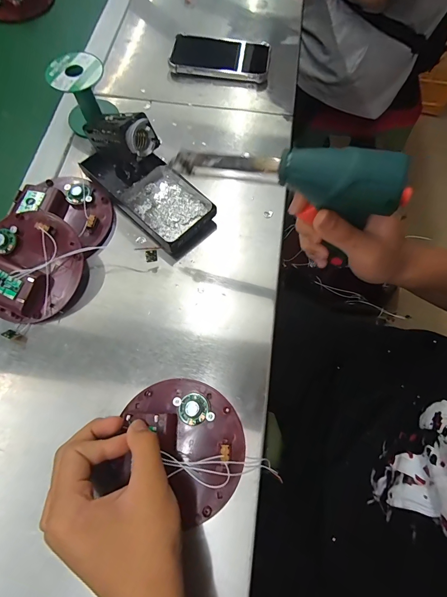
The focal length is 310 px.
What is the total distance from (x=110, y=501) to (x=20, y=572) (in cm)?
13.1

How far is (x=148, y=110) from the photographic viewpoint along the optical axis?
17.58 inches

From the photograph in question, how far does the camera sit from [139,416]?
279mm

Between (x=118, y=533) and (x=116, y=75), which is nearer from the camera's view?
(x=118, y=533)

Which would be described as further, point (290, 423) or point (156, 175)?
point (290, 423)

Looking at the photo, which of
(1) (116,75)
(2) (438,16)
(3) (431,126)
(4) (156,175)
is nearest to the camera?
(4) (156,175)

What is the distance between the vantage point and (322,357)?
56.8cm

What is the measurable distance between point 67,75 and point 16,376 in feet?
1.17

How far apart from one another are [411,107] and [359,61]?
0.838ft

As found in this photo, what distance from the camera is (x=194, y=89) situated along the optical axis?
0.48m

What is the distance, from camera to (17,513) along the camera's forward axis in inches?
10.60

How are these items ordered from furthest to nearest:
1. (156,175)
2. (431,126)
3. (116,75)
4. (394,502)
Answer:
(431,126)
(116,75)
(156,175)
(394,502)

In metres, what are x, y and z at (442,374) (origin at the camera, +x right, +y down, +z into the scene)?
(0.198, 0.069, 0.276)

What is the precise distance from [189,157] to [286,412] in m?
0.45

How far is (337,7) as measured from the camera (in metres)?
0.64

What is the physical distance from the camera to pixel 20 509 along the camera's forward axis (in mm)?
270

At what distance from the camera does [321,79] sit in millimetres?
716

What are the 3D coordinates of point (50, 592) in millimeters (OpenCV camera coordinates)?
(-142, 240, 251)

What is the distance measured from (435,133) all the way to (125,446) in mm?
1854

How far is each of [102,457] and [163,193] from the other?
0.939 ft

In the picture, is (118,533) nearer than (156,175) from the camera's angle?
Yes

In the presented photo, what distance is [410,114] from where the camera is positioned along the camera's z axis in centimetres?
83.5

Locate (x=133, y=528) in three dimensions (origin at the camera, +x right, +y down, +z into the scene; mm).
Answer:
(-60, 153, 204)
